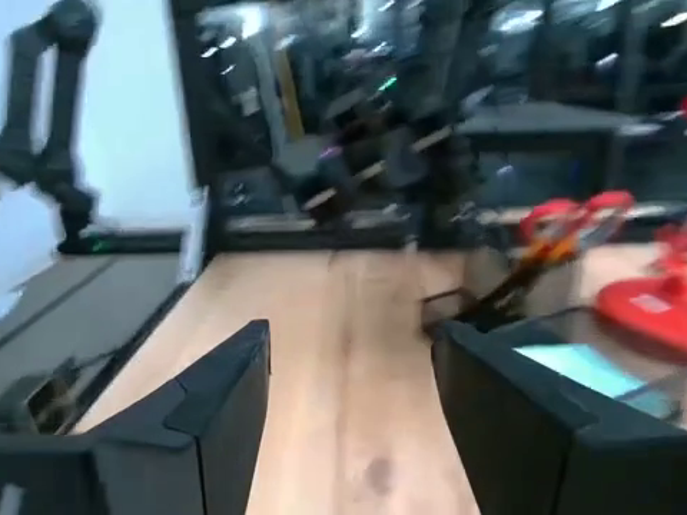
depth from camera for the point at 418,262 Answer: 66.6 cm.
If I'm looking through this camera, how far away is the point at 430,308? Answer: It's 49.9 cm away.
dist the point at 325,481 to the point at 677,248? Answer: Approximately 40.0 cm.
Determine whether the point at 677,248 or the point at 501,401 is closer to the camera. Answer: The point at 501,401, by the look of it.
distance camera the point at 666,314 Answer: Close to 46.0 cm.
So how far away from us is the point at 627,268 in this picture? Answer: Roughly 62.0 cm from the viewpoint.
